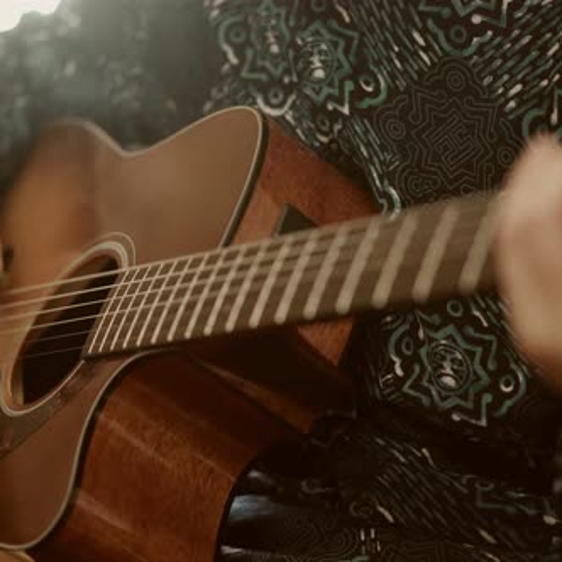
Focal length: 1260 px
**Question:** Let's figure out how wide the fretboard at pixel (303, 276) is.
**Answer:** About 43 mm across.

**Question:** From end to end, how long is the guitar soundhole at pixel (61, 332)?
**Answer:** Looks like 111 mm.

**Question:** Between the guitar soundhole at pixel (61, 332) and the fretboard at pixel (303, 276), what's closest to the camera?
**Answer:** The fretboard is closer to the camera.

